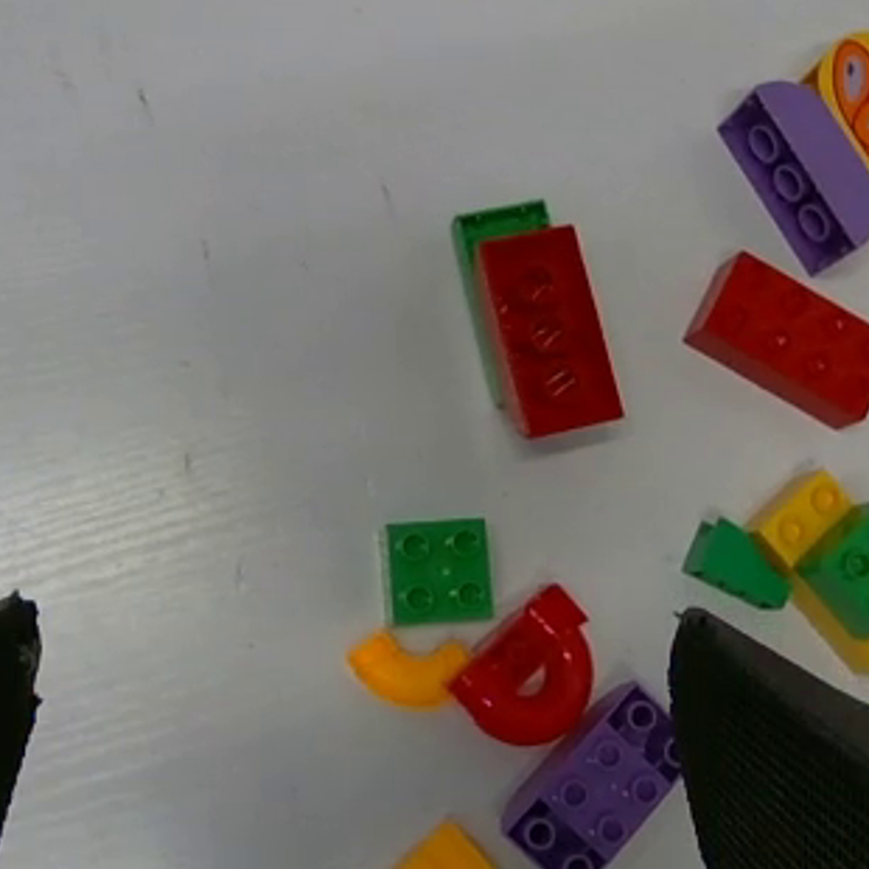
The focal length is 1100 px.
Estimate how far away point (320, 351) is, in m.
0.363
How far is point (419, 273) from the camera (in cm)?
37.0
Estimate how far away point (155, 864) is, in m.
0.338
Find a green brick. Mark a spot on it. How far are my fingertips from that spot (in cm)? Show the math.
Where the fingertips would meet: pixel (347, 625), depth ≈ 14.9 cm
Green brick: pixel (441, 573), depth ≈ 34.1 cm
Ahead = object depth - fingertip depth = 34.1 - 14.9 = 19.2 cm
Right of the fingertips ≈ 2.1 cm
Down from the fingertips ≈ 0.7 cm
Straight-line distance = √(ahead² + right² + down²) = √(19.2² + 2.1² + 0.7²) = 19.3 cm
